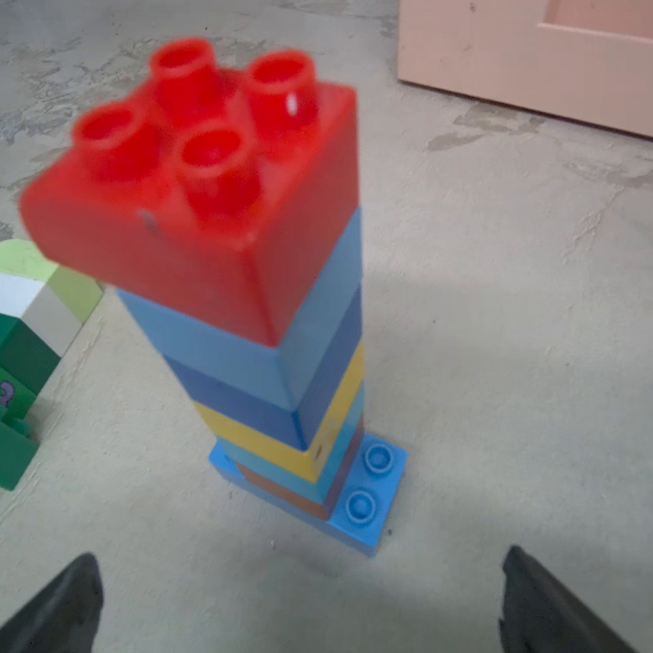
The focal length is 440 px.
### The gripper tips — how far from the lego tower seen at [259, 272]?
The distance separating the lego tower seen at [259, 272] from the fingertips is 2.8 in.

